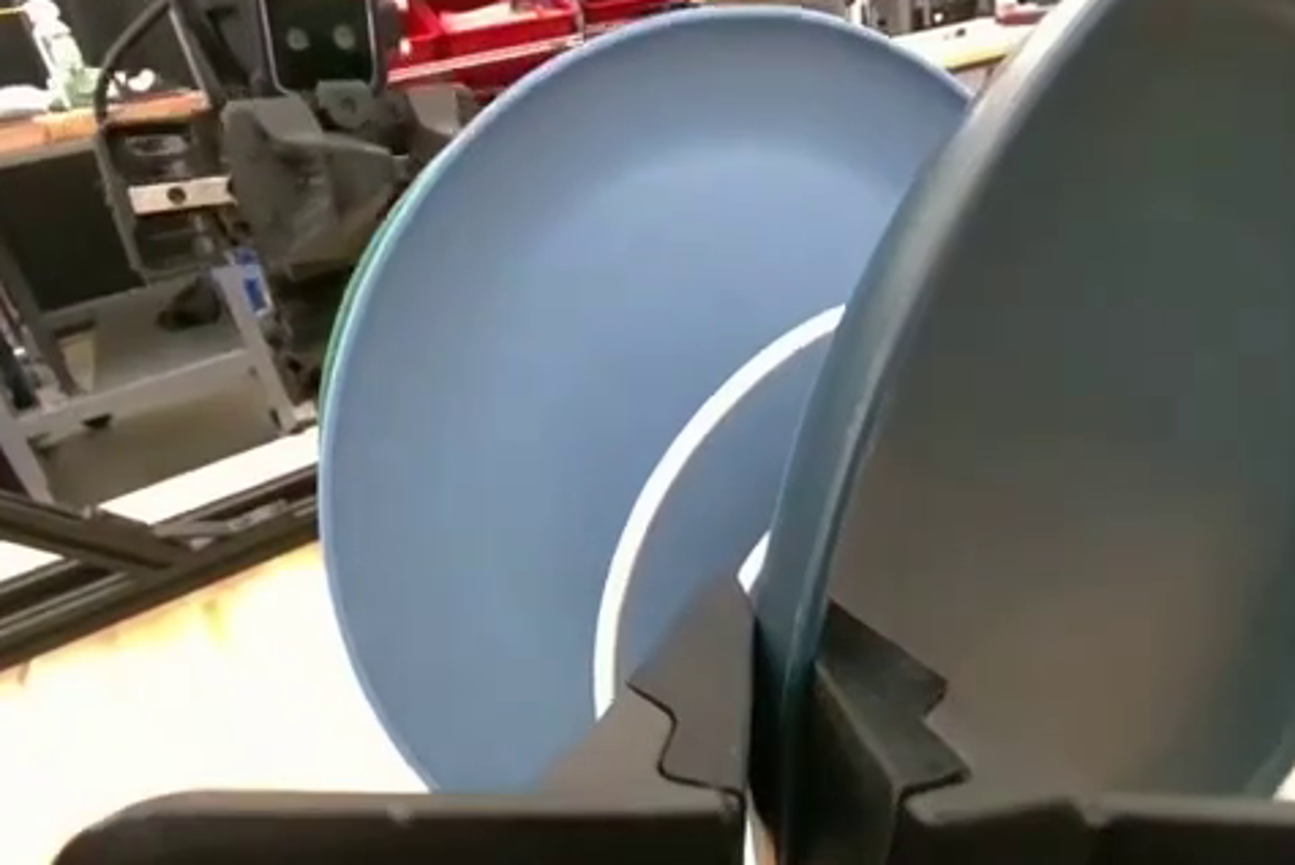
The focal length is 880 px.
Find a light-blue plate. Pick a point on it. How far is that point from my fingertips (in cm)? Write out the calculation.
Where the fingertips would meet: pixel (757, 601), depth ≈ 10.9 cm
Light-blue plate: pixel (612, 271), depth ≈ 23.3 cm
Forward = object depth - fingertip depth = 23.3 - 10.9 = 12.4 cm
Right of the fingertips ≈ -2.7 cm
Down from the fingertips ≈ -6.6 cm
Straight-line distance = √(forward² + right² + down²) = √(12.4² + (-2.7)² + (-6.6)²) = 14.3 cm
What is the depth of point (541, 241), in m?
0.23
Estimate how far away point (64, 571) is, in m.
0.51
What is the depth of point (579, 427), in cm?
23.0
